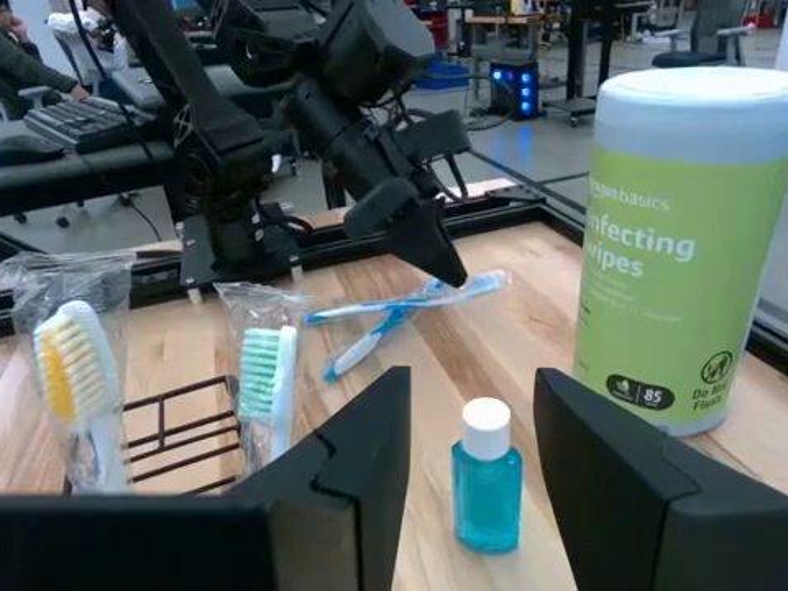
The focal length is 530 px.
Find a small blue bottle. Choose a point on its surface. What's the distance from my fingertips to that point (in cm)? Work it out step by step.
Where the fingertips would meet: at (472, 388), depth ≈ 10.9 cm
Small blue bottle: at (485, 458), depth ≈ 25.3 cm
Ahead = object depth − fingertip depth = 25.3 − 10.9 = 14.4 cm
Right of the fingertips ≈ 2.0 cm
Down from the fingertips ≈ 5.8 cm
Total distance = √(ahead² + right² + down²) = √(14.4² + 2.0² + 5.8²) = 15.7 cm
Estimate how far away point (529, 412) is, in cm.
38.0
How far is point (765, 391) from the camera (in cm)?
38.3
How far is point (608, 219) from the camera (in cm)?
30.5
